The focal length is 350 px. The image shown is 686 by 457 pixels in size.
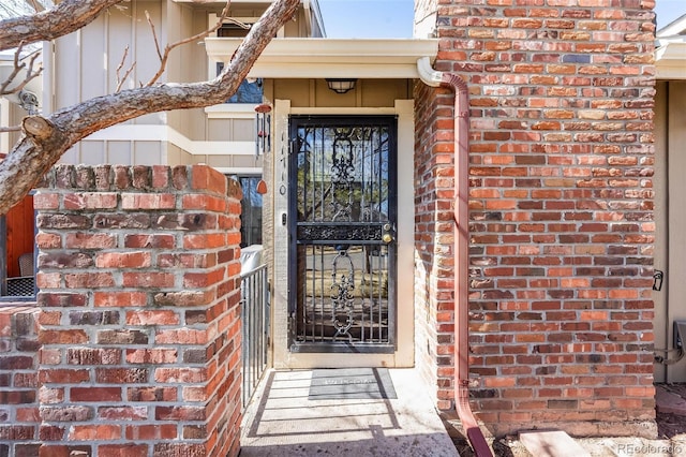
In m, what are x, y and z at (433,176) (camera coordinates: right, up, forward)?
(0.62, 0.35, 2.40)

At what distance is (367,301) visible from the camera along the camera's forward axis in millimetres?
3029

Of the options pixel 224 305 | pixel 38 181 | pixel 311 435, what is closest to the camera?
pixel 38 181

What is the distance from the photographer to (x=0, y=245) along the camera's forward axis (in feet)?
5.09

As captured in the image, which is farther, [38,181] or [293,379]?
[293,379]

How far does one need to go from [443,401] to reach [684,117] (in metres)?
2.97

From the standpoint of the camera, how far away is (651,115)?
2320 millimetres

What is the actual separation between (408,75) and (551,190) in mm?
1217

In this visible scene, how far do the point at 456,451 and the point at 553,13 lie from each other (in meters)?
2.77

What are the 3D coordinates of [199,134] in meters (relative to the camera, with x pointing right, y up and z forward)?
(-2.09, 1.37, 5.16)

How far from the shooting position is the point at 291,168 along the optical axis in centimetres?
303

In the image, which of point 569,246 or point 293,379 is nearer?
point 569,246

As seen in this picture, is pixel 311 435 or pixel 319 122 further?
pixel 319 122

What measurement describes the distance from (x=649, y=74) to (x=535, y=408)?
2.32m

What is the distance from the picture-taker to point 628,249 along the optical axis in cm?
233

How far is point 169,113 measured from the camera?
174 inches

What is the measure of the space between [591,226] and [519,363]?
1.01 meters

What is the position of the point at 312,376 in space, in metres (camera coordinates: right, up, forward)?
(-0.25, -1.19, 2.84)

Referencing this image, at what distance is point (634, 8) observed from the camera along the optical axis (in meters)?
2.32

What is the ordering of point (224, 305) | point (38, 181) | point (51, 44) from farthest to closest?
point (51, 44), point (224, 305), point (38, 181)

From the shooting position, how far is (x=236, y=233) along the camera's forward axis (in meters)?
1.75

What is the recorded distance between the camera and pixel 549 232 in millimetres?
2318

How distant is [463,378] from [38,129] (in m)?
2.44
